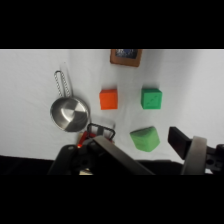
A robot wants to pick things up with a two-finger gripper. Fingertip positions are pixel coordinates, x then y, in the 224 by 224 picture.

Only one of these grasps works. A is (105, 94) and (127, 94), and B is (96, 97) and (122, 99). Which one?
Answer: B

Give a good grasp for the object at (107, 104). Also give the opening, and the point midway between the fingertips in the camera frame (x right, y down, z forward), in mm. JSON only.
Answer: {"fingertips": [[98, 99], [120, 98]], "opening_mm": 75, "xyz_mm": [-11, -52, 420]}

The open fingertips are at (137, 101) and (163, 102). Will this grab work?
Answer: Yes

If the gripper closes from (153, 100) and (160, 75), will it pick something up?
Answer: No

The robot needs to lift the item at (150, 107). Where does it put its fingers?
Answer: [[138, 97], [162, 100]]

